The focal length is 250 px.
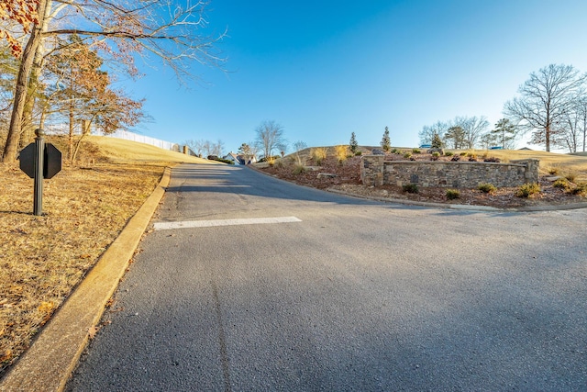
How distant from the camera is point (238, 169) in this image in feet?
65.2

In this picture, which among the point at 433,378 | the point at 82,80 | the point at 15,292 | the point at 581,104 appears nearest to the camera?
the point at 433,378

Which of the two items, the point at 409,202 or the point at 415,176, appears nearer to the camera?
the point at 409,202

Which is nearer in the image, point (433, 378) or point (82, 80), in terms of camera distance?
point (433, 378)

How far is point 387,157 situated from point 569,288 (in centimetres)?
1159

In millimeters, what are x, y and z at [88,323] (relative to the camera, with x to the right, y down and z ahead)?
(-1376, 856, 1693)

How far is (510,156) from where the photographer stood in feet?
54.4

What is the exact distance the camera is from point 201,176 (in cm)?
1278

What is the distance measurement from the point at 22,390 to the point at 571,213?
32.0ft

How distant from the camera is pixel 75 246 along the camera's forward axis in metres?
2.87

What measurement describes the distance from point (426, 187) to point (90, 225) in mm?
10032

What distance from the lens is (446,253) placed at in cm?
331

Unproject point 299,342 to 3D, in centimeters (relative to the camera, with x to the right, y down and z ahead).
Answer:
(4, 94, 161)

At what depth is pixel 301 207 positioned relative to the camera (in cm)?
662

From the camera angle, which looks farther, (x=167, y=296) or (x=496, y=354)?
(x=167, y=296)

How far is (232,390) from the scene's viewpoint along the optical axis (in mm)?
1263

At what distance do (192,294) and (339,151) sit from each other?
502 inches

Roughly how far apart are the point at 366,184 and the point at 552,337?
846cm

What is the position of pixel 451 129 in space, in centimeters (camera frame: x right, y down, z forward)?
(2403, -1003, 3831)

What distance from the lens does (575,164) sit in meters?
15.7

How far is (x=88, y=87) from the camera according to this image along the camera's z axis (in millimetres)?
9398

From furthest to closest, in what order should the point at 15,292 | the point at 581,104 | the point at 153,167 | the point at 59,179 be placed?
the point at 581,104
the point at 153,167
the point at 59,179
the point at 15,292

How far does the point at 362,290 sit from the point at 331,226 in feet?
7.90
